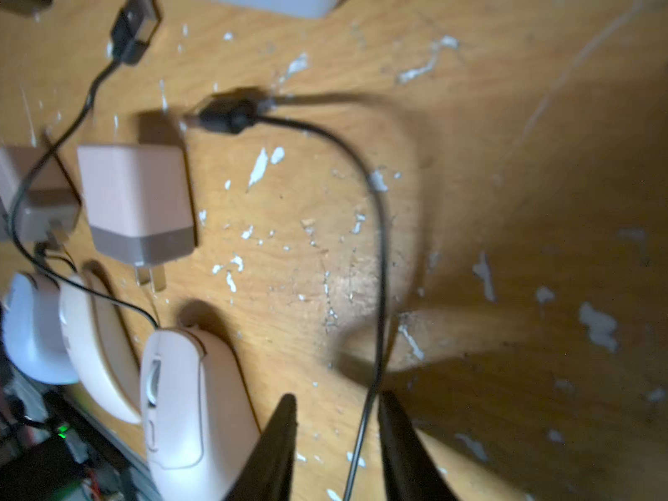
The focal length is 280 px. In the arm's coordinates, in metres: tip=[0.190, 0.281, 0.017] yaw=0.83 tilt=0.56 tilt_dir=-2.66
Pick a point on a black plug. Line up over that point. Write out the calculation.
Black plug: pixel (134, 28)
Spot straight below the gripper: (348, 383)
Error right in the picture ~ -0.093 m
Error up in the picture ~ 0.121 m
Picture right, in the arm's axes = (cos(yaw), sin(yaw)) = (cos(0.83), sin(0.83)) = (0.675, 0.738)
Picture up, in the arm's axes = (-sin(yaw), cos(yaw)) = (-0.738, 0.675)
Move = error right * picture right + error up * picture up = -0.093 * (0.675, 0.738) + 0.121 * (-0.738, 0.675) = (-0.152, 0.013) m
Target = tip + move = (0.190, 0.281) + (-0.152, 0.013) = (0.038, 0.294) m
Length of the move = sqrt((-0.152)**2 + 0.013**2) = 0.153 m
Lined up to begin with (within 0.02 m)? 0.153 >= 0.02, so no
